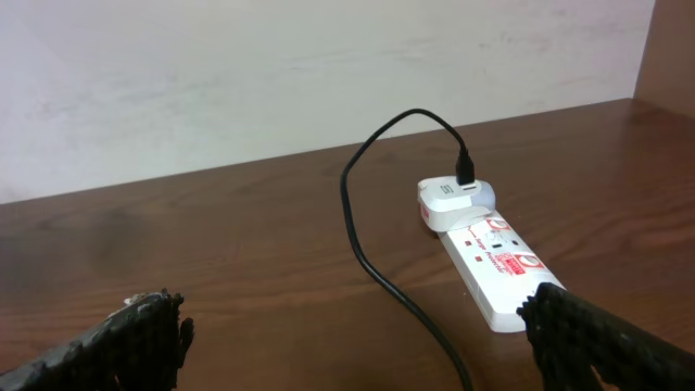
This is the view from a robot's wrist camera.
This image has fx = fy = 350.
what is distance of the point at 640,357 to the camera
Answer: 6.0 cm
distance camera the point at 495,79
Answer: 60.4 cm
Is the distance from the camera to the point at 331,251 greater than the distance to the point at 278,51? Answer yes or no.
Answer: no
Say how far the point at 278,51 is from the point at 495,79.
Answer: 36.8 cm
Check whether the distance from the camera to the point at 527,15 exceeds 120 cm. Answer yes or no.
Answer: no
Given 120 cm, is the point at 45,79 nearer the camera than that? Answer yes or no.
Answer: yes
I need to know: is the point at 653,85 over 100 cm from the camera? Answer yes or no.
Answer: no
